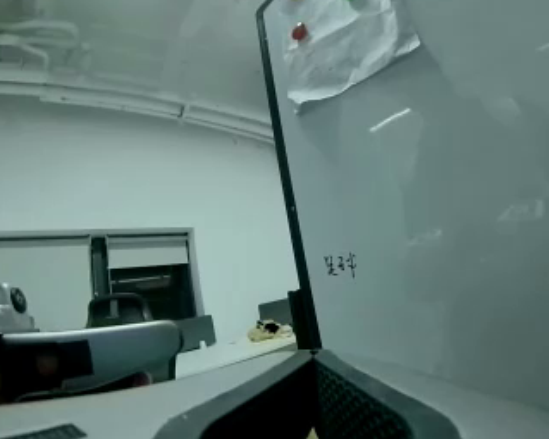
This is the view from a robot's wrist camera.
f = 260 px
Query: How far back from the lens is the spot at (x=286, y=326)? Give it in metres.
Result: About 2.142 m from the camera.
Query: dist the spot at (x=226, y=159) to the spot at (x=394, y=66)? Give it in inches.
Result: ~99.1 in
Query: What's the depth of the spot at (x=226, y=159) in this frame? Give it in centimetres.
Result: Roughly 264.2 cm.
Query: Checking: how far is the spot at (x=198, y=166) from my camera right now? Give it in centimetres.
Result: Maybe 246.8 cm.
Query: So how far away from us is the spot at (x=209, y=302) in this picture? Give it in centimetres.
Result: Somewhere near 219.5 cm.
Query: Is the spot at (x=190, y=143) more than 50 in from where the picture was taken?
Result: yes
